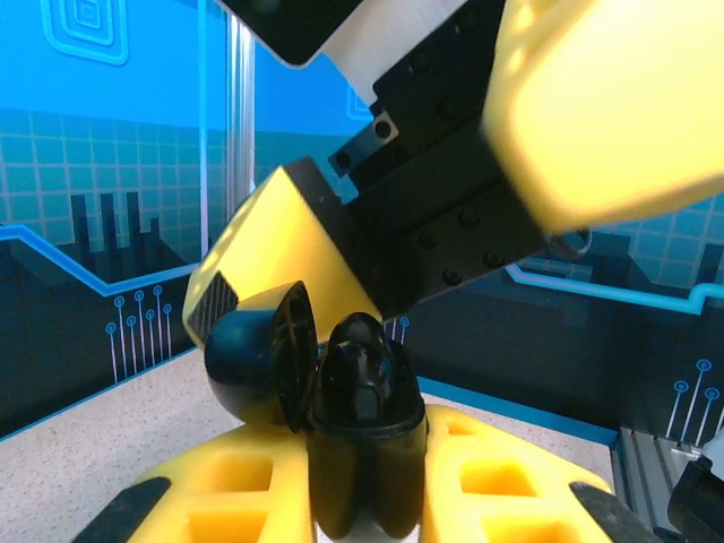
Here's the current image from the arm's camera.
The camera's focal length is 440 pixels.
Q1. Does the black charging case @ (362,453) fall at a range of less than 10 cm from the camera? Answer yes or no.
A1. yes

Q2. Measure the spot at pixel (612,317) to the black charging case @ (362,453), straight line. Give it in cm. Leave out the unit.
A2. 69.5

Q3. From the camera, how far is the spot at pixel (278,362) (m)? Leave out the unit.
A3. 0.069

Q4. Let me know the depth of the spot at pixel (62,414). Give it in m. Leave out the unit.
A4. 0.604

